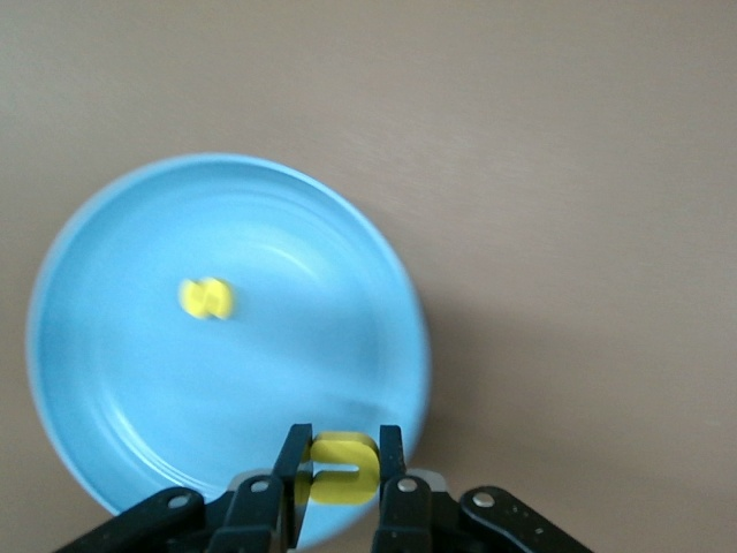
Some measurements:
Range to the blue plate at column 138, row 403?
Approximately 24 cm.
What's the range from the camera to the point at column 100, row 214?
It's 22 cm away.
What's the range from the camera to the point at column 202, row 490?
Approximately 23 cm.
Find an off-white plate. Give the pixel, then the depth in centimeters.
I can't see the off-white plate here.
